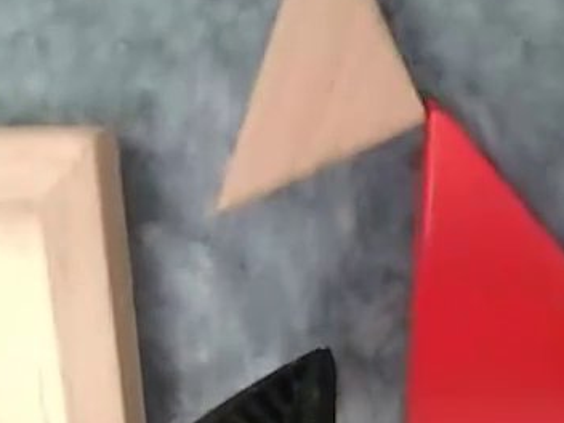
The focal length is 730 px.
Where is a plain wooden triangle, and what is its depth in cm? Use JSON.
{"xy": [322, 76], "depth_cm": 10.8}
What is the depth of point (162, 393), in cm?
12.8
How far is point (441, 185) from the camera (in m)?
0.112
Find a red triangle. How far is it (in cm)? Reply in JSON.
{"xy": [502, 370], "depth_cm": 11.8}
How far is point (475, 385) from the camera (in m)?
0.118
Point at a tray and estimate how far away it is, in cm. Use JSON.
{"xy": [96, 276], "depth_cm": 11.3}
